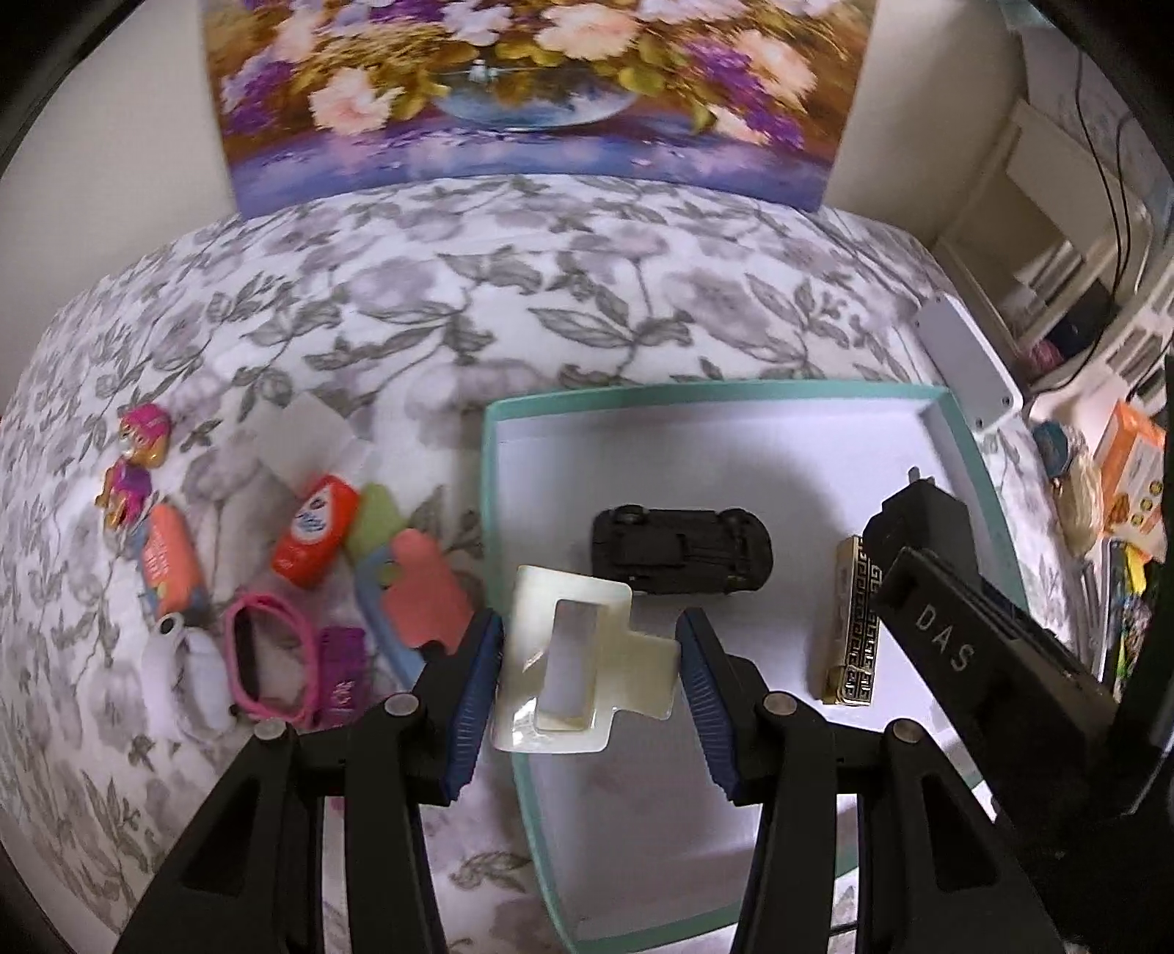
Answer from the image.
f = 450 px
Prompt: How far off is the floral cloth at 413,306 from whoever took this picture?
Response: Approx. 24.1 cm

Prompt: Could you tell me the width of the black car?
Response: Approx. 3.3 cm

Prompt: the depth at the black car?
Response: Approx. 16.6 cm

